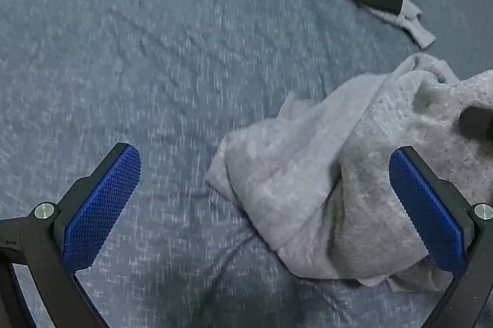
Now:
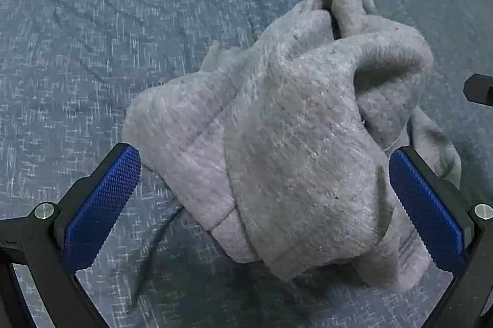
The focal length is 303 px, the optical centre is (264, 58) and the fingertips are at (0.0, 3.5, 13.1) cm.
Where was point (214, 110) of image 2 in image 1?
[290, 152]
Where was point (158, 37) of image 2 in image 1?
[240, 81]
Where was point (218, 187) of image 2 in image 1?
[288, 214]
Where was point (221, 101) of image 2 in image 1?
[297, 145]
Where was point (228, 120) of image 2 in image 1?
[302, 160]
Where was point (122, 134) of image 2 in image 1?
[209, 166]
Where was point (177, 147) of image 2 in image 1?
[257, 179]
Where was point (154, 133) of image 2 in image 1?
[240, 167]
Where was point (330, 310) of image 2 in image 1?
out of view
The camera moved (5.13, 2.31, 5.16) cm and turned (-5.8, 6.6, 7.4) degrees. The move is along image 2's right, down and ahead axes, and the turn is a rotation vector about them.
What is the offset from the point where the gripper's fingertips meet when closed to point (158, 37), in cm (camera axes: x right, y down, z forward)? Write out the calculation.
Same point in image 1: (240, 81)
Lens distortion: too large to triangulate
Depth ≈ 35.3 cm
Right of the camera ≈ -13.0 cm
Down from the camera ≈ -2.5 cm
Offset = (right, down, depth) − fingertips = (-13.0, -2.5, 35.3) − (0.0, 3.5, 13.1) = (-13.0, -6.0, 22.2) cm
Would closing now pinch that exact spot? no
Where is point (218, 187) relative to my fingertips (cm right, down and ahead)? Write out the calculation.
Same point in image 1: (288, 214)
Lens distortion: too large to triangulate
Depth ≈ 20.6 cm
Right of the camera ≈ -3.4 cm
Down from the camera ≈ 9.4 cm
Offset = (right, down, depth) − fingertips = (-3.4, 9.4, 20.6) − (0.0, 3.5, 13.1) = (-3.4, 5.9, 7.5) cm
Would closing now pinch that exact spot? no
